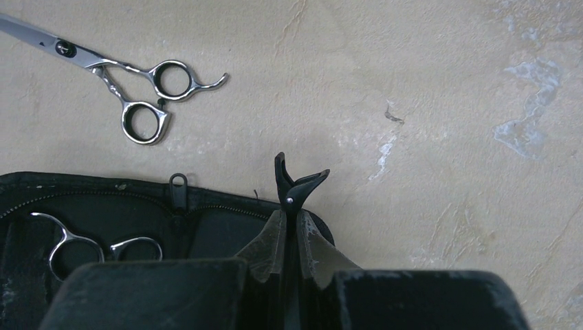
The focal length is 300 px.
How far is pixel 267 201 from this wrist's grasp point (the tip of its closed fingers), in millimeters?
39

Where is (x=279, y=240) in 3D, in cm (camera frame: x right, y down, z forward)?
(-0.6, 2.4, 10.0)

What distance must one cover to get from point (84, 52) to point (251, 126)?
113 mm

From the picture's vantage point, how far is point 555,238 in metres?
0.179

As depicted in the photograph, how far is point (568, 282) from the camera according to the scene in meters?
0.180

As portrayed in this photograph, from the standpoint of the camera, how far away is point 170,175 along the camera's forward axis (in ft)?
0.611

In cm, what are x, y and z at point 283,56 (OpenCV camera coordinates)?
(-0.8, -6.8, 18.0)

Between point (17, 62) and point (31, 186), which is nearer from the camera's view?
point (31, 186)

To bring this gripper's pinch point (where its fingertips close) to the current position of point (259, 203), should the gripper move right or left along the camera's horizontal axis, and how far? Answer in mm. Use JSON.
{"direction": "left", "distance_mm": 21}

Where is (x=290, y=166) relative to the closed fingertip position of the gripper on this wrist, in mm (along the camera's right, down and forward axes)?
(-2, -28, 35)

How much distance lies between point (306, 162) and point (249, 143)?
3.7 centimetres

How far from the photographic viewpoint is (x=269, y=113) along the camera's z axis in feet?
0.597

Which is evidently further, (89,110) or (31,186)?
(89,110)

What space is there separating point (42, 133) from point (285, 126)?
0.156 metres

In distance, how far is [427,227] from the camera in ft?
0.596

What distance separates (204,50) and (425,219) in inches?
6.70

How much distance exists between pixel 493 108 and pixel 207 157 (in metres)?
0.175

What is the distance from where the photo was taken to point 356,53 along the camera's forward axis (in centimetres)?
17.8

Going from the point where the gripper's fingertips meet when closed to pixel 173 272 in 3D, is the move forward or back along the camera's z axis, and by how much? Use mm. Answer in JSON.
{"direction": "back", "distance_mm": 116}

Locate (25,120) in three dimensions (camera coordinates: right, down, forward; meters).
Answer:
(-0.173, -0.031, 0.188)

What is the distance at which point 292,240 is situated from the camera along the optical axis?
0.345ft

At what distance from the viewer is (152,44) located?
0.599 ft

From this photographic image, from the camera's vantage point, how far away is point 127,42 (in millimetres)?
183

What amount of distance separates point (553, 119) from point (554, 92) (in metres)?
0.016
